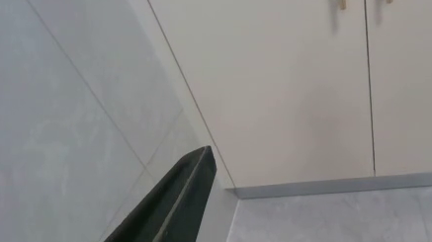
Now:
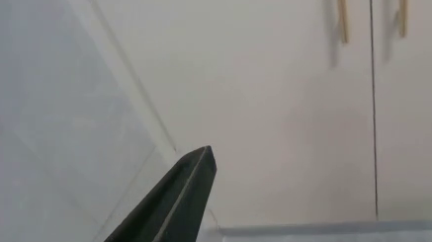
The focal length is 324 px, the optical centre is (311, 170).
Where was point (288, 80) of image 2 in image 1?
[296, 44]
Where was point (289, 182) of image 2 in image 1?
[297, 139]
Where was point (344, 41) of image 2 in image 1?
[342, 8]
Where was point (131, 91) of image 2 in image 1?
[165, 57]
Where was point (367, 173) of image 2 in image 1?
[364, 129]
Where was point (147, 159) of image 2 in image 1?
[177, 118]
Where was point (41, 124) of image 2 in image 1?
[103, 75]
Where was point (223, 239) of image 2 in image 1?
[238, 201]
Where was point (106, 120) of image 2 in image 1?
[146, 79]
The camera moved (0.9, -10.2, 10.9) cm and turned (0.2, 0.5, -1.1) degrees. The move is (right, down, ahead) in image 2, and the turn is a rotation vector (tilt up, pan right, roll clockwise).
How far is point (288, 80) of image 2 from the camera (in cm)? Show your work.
Same point in image 1: (296, 44)
Lens distortion: small
Corrected for the turn = (296, 44) rotated by (-0.2, -0.5, 1.1) degrees = (296, 45)
Disparity in y = 45 − 80 = -35 px
Pixels from centre = 45 − 170 = -125 px
Depth = (focal length × move down − pixels from centre × move ahead) ÷ disparity = (324 × (-10.2) − (-125) × 10.9) ÷ (-35) = (-3304.8 − (-1362.5)) ÷ (-35) = -1942.3 ÷ (-35) = 55.5 cm
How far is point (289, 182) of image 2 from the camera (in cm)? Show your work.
Same point in image 1: (297, 139)
Lens distortion: small
Corrected for the turn = (297, 139) rotated by (-0.2, -0.5, 1.1) degrees = (295, 140)
Disparity in y = 140 − 182 = -42 px
Pixels from centre = 140 − 170 = -30 px
Depth = (focal length × move down − pixels from centre × move ahead) ÷ disparity = (324 × (-10.2) − (-30) × 10.9) ÷ (-42) = (-3304.8 − (-327)) ÷ (-42) = -2977.8 ÷ (-42) = 70.9 cm
